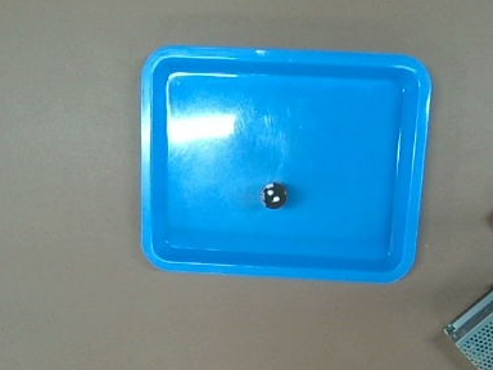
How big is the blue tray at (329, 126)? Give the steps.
True size ≈ 33.1 cm
Opposite edges: (142, 158), (422, 169)
Apparent size = √((422 − 142)² + (169 − 158)²) = 280 px
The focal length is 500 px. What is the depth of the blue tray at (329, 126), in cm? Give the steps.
Depth = focal length × true size ÷ apparent size = 500 × 33.1 ÷ 280 = 59.1 cm
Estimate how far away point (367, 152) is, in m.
0.607
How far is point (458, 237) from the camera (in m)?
0.623
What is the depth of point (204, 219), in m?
0.630
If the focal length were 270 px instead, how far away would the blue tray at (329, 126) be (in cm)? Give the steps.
Depth = focal length × true size ÷ apparent size = 270 × 33.1 ÷ 280 = 31.9 cm
